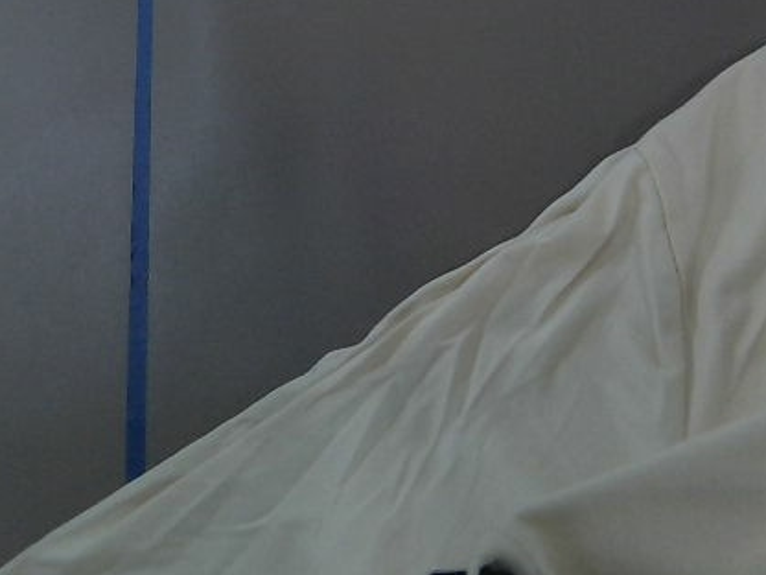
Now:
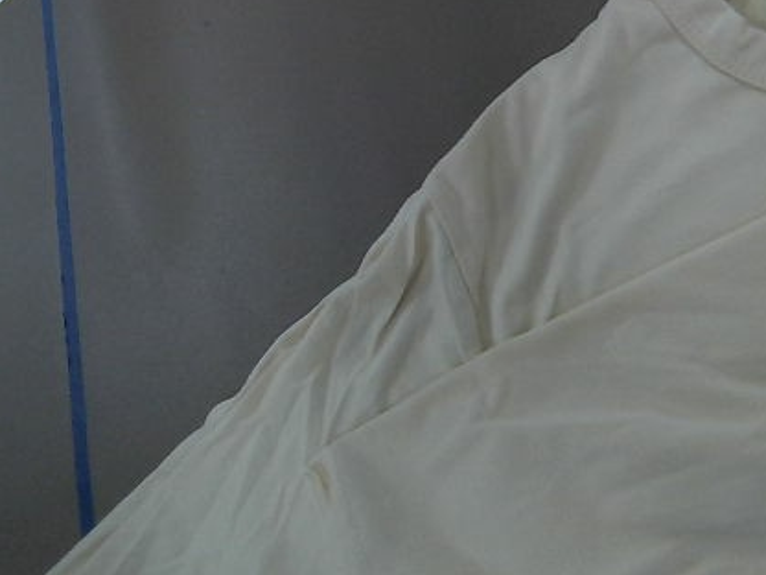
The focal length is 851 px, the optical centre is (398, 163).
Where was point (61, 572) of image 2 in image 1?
[99, 516]
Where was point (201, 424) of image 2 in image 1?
[308, 369]
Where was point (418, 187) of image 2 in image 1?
[615, 148]
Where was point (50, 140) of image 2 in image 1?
[136, 34]
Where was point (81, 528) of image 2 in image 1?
[128, 469]
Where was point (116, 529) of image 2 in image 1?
[181, 476]
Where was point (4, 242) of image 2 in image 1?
[61, 136]
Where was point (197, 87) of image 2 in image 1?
[337, 3]
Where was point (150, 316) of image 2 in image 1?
[248, 242]
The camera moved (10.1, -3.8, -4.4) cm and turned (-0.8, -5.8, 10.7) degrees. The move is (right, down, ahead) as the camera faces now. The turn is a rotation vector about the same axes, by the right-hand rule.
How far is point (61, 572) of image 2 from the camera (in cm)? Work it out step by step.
Same point in image 1: (99, 516)
Lens distortion: small
Without the rotation = (99, 516) rotated by (0.8, 5.8, -10.7) degrees = (260, 533)
Parallax in x = 260 − 61 = 199 px
Pixels from centre = 260 − 398 = -138 px
Depth = (focal length × move right − pixels from centre × move ahead) / parallax = (851 × 10.1 − (-138) × (-4.4)) / 199 = (8595.1 − 607.2) / 199 = 7987.9 / 199 = 40.1 cm
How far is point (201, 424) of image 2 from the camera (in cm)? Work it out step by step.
Same point in image 1: (308, 369)
Lens distortion: small
Without the rotation = (308, 369) rotated by (0.8, 5.8, -10.7) degrees = (433, 361)
Parallax in x = 433 − 201 = 232 px
Pixels from centre = 433 − 398 = 35 px
Depth = (focal length × move right − pixels from centre × move ahead) / parallax = (851 × 10.1 − 35 × (-4.4)) / 232 = (8595.1 − (-154)) / 232 = 8749.1 / 232 = 37.7 cm
